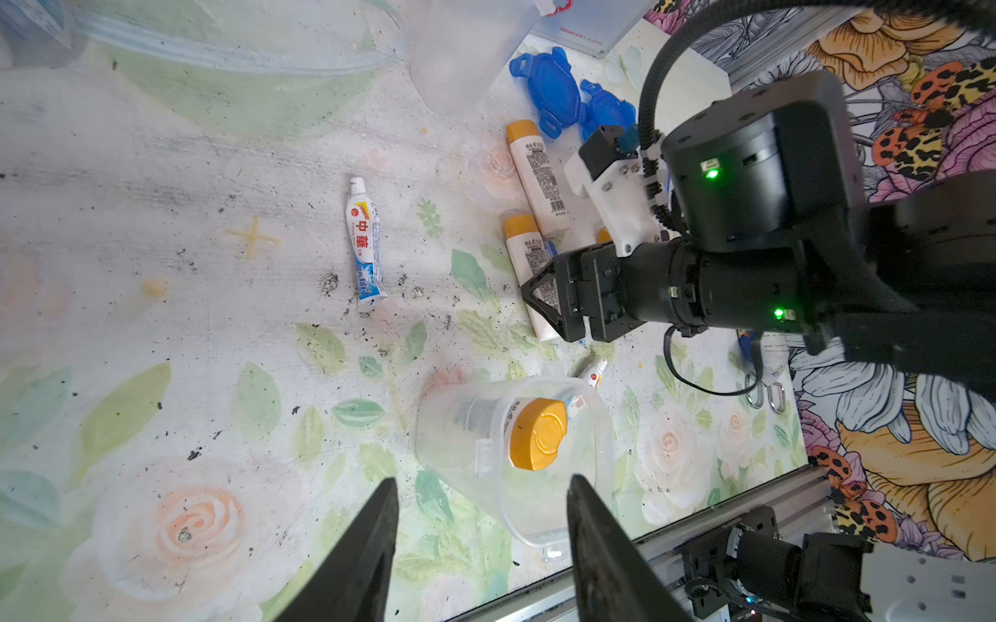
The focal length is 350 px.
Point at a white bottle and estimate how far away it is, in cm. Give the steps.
Pixel: (527, 147)
Edge pixels: (518, 121), (557, 235)
Span in pixels = √((557 - 518)² + (235 - 121)²) = 120 px
True span ≈ 12.2 cm
Distance from the camera = focal length · true span / span in pixels = 350 · 12.2 / 120 = 35.6 cm
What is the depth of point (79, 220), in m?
0.21
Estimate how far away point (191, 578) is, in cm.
20.3
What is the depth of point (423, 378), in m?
0.29
